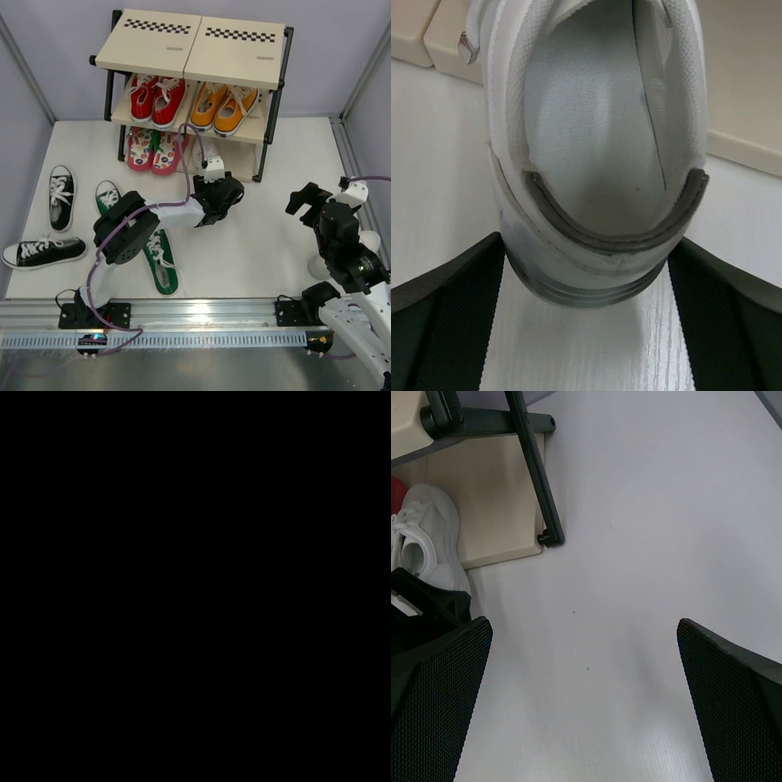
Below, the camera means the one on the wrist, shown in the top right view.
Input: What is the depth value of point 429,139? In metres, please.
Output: 0.189 metres
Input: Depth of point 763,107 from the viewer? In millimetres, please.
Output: 178 millimetres
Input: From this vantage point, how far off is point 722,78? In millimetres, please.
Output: 180 millimetres
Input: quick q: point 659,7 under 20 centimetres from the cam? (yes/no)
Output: yes
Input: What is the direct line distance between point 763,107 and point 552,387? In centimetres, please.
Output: 17.4 centimetres
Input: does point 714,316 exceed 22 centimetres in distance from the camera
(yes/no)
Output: no
